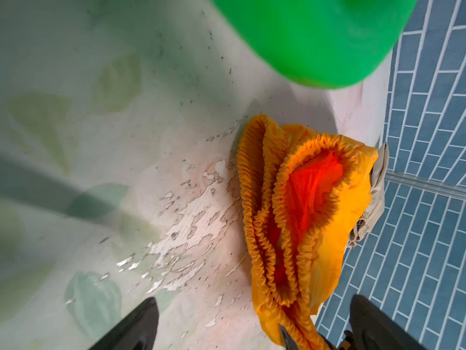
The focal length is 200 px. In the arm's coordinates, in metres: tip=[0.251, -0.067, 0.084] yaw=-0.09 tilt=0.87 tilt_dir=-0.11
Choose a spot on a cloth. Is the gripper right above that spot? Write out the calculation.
Cloth: at (304, 170)
Where the gripper would land: (167, 231)
Error right in the picture ≈ 0.093 m
Error up in the picture ≈ 0.027 m
Picture right, in the arm's axes = (cos(yaw), sin(yaw)) = (cos(-0.09), sin(-0.09)) = (0.996, -0.090)
Picture up, in the arm's axes = (-sin(yaw), cos(yaw)) = (0.090, 0.996)
Move = error right × picture right + error up × picture up = 0.093 × (0.996, -0.090) + 0.027 × (0.090, 0.996) = (0.095, 0.019) m
Goal = tip + move = (0.251, -0.067) + (0.095, 0.019) = (0.346, -0.048) m
Distance to move = √(0.095² + 0.019²) = 0.097 m
Lined up (within 0.02 m)? 0.097 ≥ 0.02, so no
